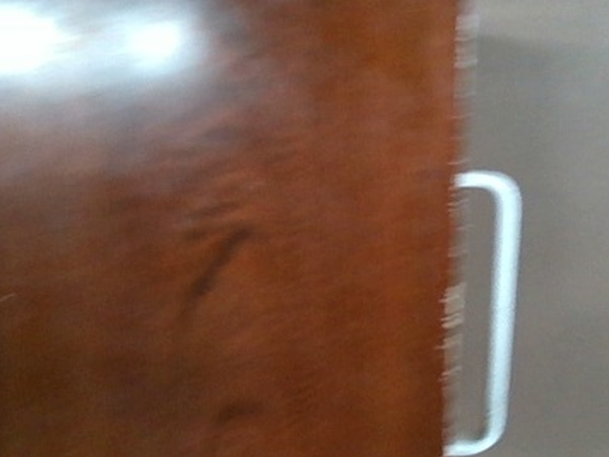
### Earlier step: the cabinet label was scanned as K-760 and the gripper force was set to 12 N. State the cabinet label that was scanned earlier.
The scanned cabinet label was K-760.

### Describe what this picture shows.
A glossy reddish-brown wood-grained surface with bright reflections at the upper left fills most of the view, with a white handle and a plain grey-brown area along its right side.

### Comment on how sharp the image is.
The image is blurry, with soft and smeared details throughout.

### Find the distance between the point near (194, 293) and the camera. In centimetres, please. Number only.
32.3

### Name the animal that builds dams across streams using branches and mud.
The beaver

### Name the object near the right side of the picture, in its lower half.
A white handle

